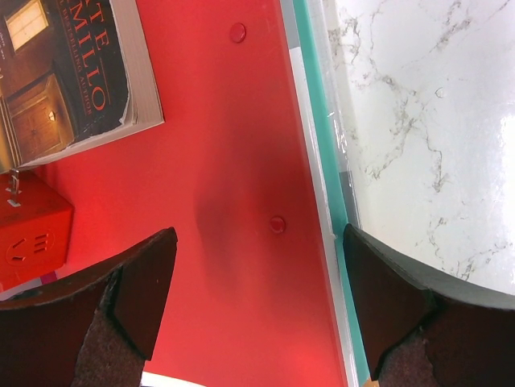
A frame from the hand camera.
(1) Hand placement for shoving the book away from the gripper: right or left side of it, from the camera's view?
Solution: right
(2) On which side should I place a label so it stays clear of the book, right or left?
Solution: right
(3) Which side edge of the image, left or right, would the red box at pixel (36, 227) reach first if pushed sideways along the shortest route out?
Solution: left
